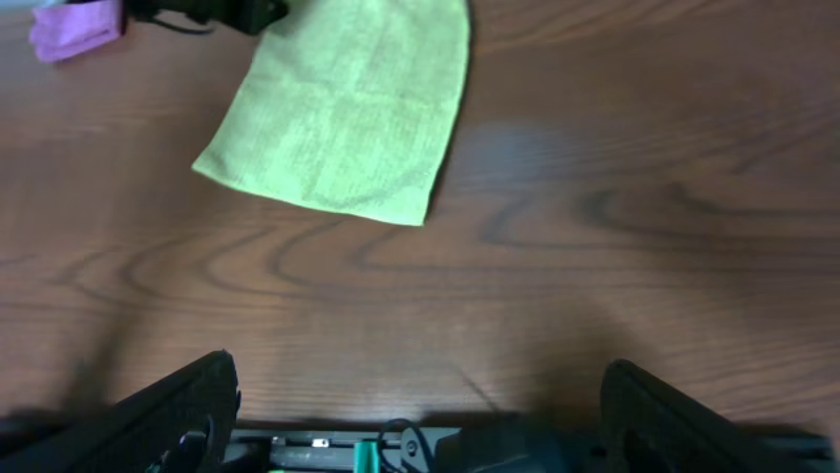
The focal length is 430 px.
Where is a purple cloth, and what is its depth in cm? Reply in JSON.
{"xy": [74, 26], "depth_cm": 66.2}
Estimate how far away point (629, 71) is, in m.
0.425
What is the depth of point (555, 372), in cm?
36.1
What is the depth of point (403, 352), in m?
0.400
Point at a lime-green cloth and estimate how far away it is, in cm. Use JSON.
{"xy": [331, 139], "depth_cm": 49.1}
